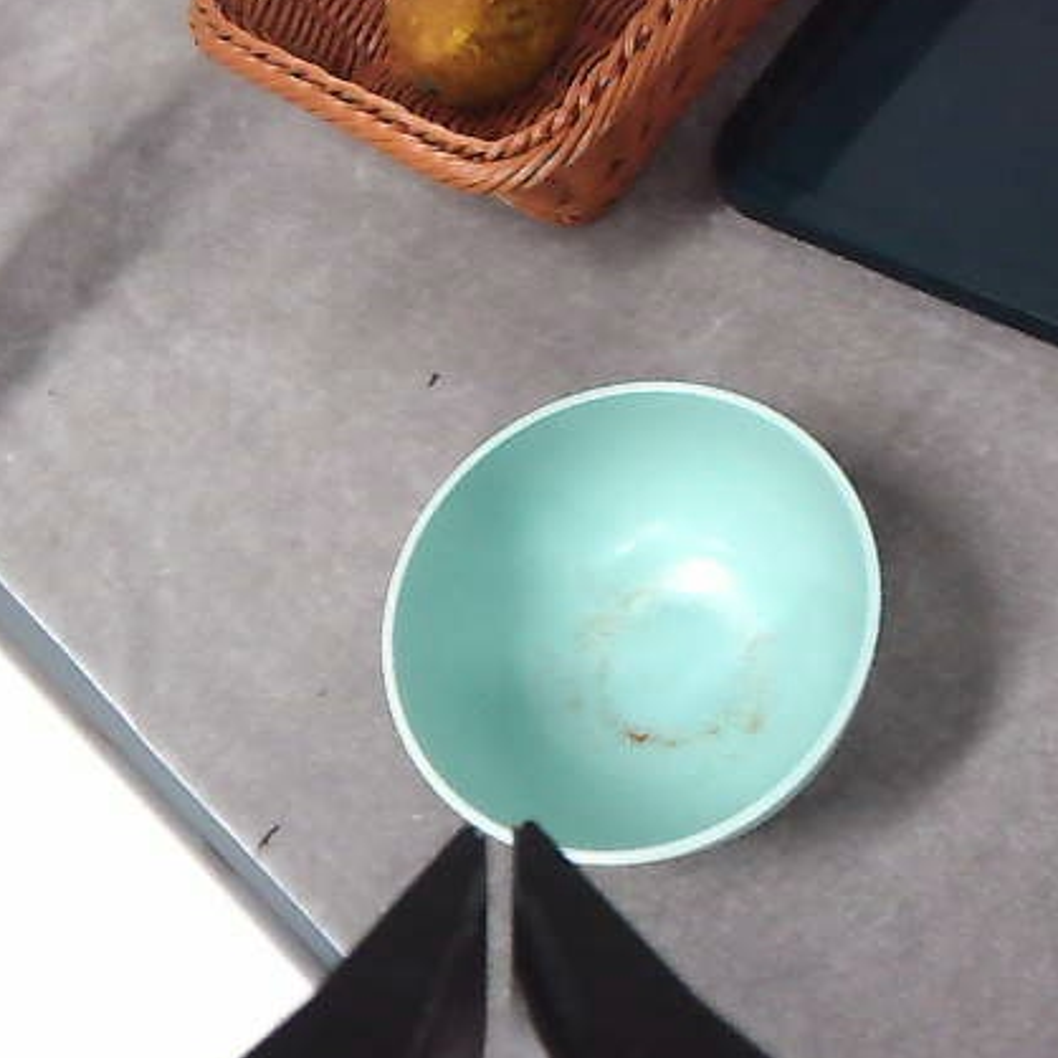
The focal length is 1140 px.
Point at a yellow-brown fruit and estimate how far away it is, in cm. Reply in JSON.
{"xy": [482, 29], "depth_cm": 37.1}
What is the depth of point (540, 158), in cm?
32.2
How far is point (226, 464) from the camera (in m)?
0.404
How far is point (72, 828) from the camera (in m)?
0.367
